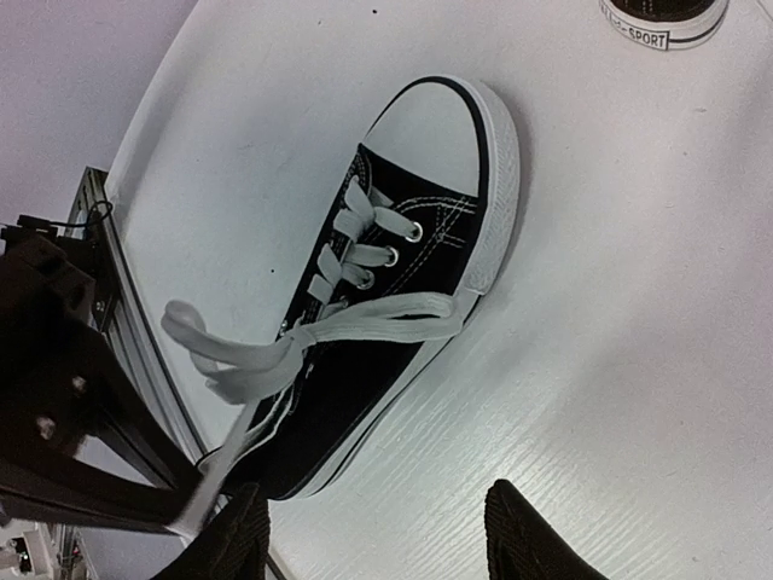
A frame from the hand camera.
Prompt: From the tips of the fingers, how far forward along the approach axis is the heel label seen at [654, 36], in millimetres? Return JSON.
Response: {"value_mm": 110}

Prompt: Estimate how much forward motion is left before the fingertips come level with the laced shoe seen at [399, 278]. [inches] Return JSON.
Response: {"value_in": 4.1}

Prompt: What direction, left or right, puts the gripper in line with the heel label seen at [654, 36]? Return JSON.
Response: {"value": "right"}

